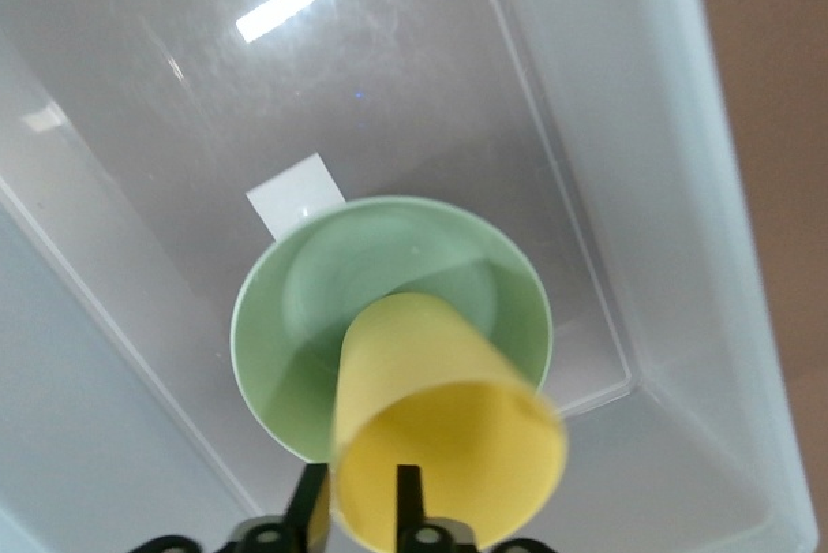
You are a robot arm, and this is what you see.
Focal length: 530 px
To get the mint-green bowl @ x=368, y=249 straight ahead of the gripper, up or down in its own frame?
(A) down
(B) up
(B) up

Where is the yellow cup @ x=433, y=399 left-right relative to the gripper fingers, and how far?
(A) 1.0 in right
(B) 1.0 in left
(A) 1.0 in right

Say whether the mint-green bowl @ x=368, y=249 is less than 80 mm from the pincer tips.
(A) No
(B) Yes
(A) No

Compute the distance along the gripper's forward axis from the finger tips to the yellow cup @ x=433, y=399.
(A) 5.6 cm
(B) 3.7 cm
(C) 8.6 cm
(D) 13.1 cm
(A) 5.6 cm

